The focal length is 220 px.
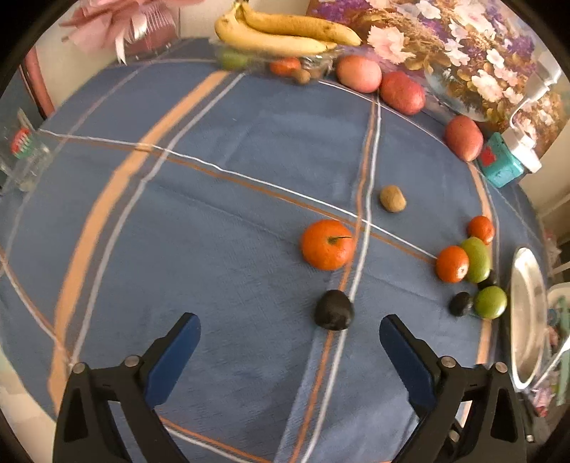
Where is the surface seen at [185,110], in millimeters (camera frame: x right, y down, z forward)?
(-122, -165, 199)

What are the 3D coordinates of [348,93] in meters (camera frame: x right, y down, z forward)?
(0.091, -0.234, 0.257)

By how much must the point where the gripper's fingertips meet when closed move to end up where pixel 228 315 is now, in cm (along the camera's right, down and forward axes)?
(-4.1, 1.1, 1.2)

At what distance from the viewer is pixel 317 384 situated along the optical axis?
0.135 meters

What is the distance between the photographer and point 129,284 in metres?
0.134

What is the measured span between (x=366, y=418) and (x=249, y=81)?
15.75 inches

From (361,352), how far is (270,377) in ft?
0.231

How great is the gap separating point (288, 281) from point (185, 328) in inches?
3.37

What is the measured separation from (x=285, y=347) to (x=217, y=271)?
72 millimetres

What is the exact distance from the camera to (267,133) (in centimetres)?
20.1

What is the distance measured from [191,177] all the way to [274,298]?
125 mm

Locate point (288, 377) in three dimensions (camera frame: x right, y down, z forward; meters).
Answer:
(0.000, 0.089, 0.134)

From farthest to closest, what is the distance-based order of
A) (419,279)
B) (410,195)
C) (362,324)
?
(410,195) → (419,279) → (362,324)

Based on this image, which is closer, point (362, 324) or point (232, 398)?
point (232, 398)

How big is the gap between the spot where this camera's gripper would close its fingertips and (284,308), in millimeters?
21

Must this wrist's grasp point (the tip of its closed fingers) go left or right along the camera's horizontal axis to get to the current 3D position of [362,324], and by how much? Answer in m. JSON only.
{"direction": "right", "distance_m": 0.057}

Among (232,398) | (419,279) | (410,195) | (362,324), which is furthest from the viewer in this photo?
(410,195)

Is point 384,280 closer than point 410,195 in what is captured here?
Yes

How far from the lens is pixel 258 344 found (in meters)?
0.139

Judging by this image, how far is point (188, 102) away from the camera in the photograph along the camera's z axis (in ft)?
0.672

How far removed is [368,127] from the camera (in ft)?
0.764

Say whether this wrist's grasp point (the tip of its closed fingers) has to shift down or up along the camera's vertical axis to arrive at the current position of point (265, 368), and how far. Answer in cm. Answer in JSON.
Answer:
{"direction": "down", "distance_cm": 4.7}

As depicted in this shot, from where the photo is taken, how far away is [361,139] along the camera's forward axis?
0.730ft

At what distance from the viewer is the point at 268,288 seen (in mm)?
153

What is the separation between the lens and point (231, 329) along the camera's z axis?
0.457 feet

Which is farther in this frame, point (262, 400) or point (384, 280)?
point (384, 280)

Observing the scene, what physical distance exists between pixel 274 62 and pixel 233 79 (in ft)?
0.205
